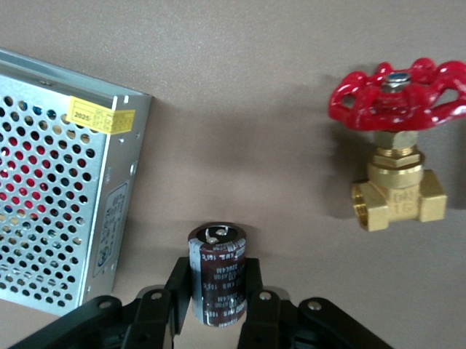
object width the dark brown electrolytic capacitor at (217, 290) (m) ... 0.03
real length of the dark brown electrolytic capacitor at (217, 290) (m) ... 0.05
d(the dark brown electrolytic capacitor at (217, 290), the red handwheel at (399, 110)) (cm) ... 11
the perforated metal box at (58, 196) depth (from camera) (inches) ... 5
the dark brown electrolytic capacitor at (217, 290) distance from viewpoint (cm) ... 14
